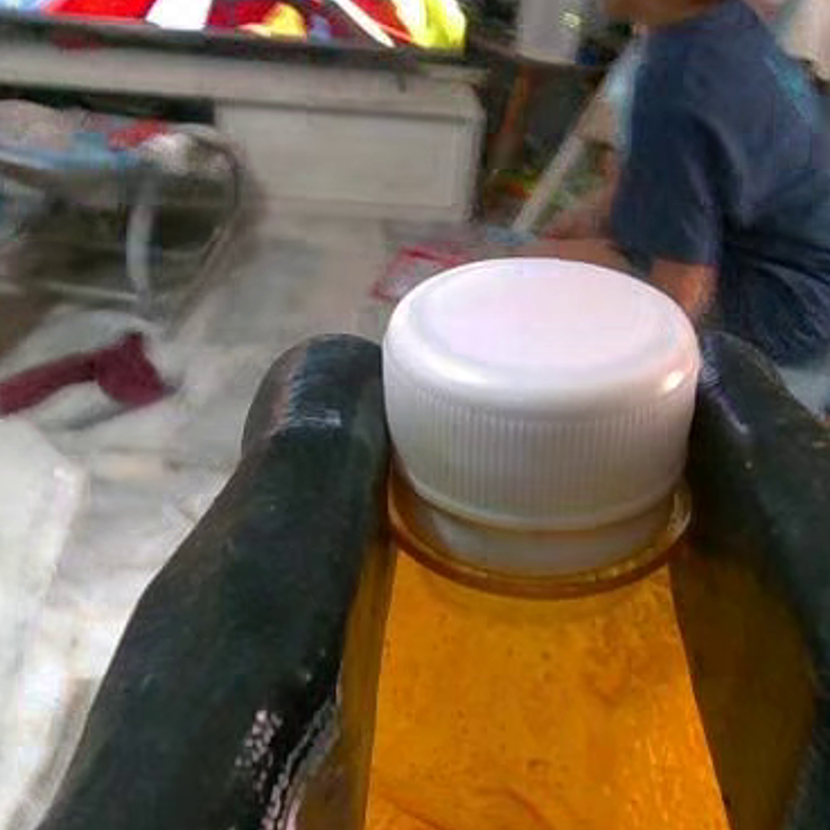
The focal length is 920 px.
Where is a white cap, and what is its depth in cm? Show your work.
Position in the image: (537, 389)
Opposite edges: (384, 396), (693, 396)
Size in the image = 693 - 384 = 309 px
True size ≈ 2.6 cm
Distance from the camera = focal length · true size / size in the image = 920 · 2.6 / 309 = 7.7 cm
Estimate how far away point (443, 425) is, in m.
0.07
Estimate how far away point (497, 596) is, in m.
0.08
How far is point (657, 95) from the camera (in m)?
1.07
